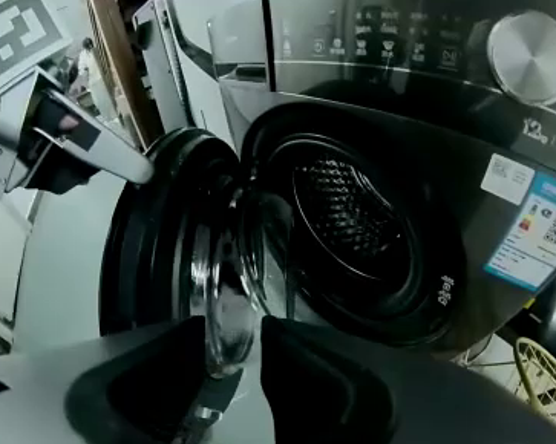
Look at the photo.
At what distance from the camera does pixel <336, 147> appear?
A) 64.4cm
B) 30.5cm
B)
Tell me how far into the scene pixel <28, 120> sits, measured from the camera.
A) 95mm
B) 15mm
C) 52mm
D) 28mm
A)
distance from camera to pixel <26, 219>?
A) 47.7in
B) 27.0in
A)
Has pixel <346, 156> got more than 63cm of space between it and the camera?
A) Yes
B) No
B)
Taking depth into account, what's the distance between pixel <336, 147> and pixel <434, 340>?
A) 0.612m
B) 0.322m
B)
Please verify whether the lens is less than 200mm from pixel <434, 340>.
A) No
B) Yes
A)
